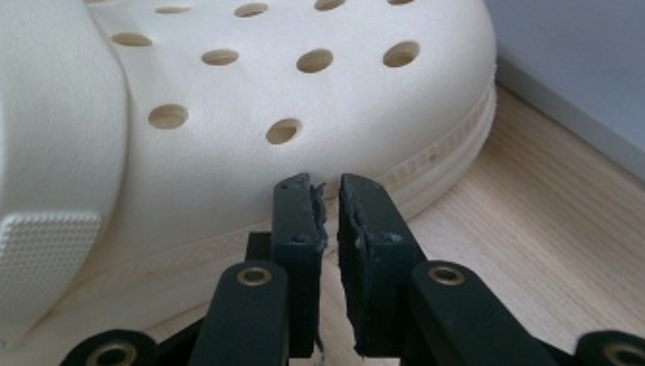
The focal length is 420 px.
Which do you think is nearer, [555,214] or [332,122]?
[332,122]

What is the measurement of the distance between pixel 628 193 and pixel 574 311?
4.9cm

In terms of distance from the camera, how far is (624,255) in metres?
0.148

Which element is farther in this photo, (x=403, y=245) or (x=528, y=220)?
(x=528, y=220)

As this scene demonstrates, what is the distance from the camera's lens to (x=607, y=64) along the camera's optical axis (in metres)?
0.169

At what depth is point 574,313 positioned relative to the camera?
0.465 feet

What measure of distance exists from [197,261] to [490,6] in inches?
6.38

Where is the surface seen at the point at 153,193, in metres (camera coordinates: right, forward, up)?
(-0.036, 0.086, -0.002)

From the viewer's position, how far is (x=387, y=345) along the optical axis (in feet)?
0.262

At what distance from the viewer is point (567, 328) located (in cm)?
14.0

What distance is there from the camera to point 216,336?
0.184 feet

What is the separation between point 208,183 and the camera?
0.301 feet

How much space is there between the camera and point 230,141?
0.092m

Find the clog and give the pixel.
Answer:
[270,103]

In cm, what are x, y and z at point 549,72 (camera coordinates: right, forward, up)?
(8.6, 16.6, 4.2)

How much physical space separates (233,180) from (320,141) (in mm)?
22

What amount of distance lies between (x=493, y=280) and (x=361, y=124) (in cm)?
8.2
